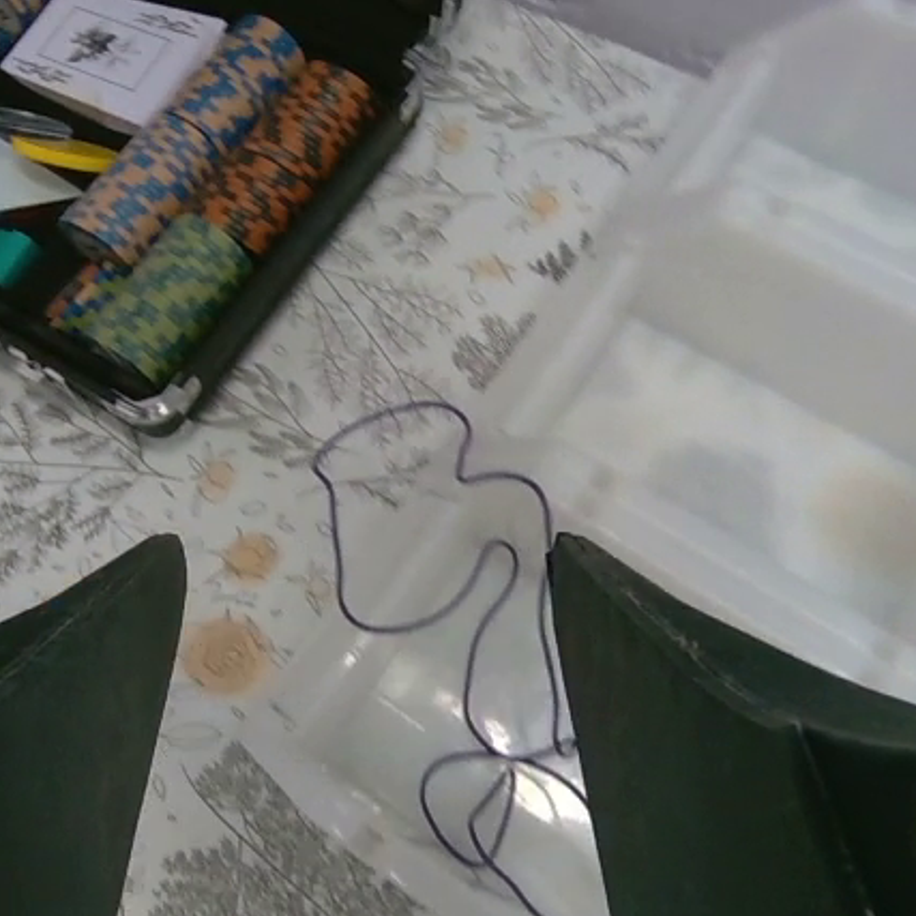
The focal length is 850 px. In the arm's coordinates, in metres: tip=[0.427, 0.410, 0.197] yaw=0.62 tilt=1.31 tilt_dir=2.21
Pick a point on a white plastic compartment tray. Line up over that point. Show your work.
White plastic compartment tray: pixel (786, 400)
Spot straight below the gripper: (407, 700)
Error right in the image: about 0.155 m
Error up in the image: about 0.115 m
Image right, in the arm's axes = (cos(yaw), sin(yaw)) = (cos(0.62), sin(0.62)) = (0.814, 0.581)
Image up, in the arm's axes = (-sin(yaw), cos(yaw)) = (-0.581, 0.814)
Move = error right * image right + error up * image up = 0.155 * (0.814, 0.581) + 0.115 * (-0.581, 0.814) = (0.059, 0.184) m
New position = tip + move = (0.427, 0.410) + (0.059, 0.184) = (0.486, 0.594) m
Length of the move = sqrt(0.059^2 + 0.184^2) = 0.193 m
Lined up to begin with (within 0.02 m)? 0.193 >= 0.02, so no
